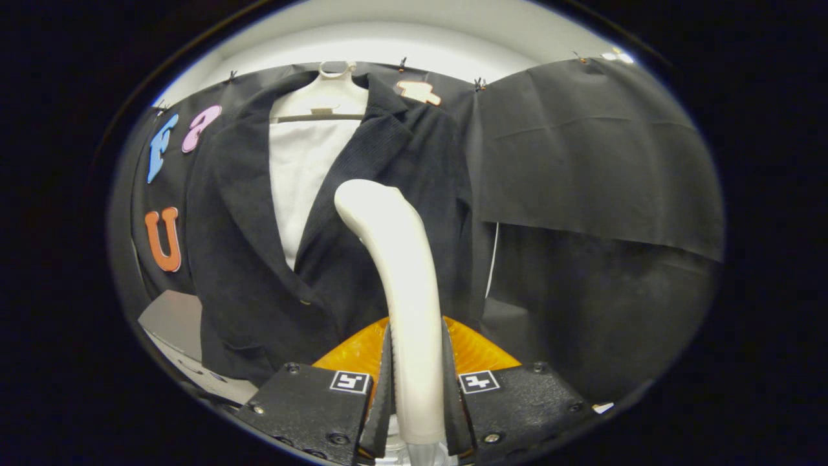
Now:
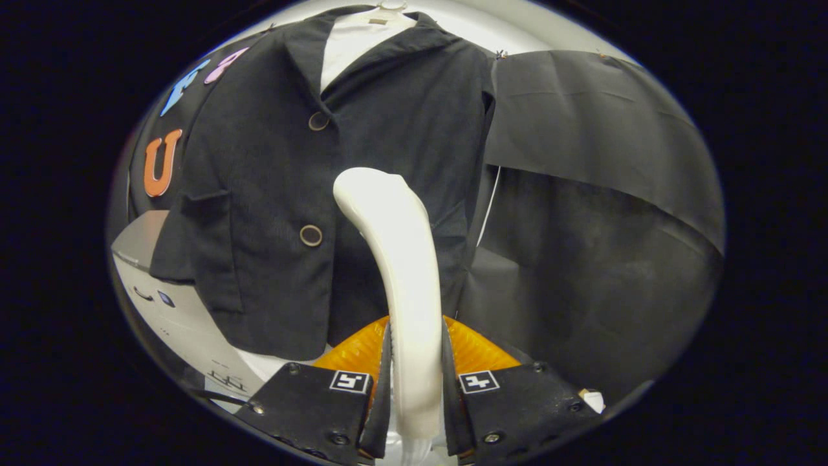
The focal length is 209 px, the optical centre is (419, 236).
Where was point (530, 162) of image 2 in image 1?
[525, 216]
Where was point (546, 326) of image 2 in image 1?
[559, 362]
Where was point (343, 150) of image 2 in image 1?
[331, 315]
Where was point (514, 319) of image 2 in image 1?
[529, 359]
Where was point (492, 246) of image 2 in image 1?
[500, 296]
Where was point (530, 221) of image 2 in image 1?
[533, 272]
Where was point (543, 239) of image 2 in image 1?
[548, 288]
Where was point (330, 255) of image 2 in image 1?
hidden
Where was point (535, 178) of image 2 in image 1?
[533, 228]
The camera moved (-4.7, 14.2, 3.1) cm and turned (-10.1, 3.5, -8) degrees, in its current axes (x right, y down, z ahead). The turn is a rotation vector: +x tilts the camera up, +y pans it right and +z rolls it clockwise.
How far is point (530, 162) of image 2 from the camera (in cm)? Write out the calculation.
Match in image 1: (525, 216)
Lens distortion: too large to triangulate
Depth by eye ≈ 58.0 cm
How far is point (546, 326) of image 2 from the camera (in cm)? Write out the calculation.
Match in image 1: (559, 362)
Lens distortion: too large to triangulate
Depth by eye ≈ 60.8 cm
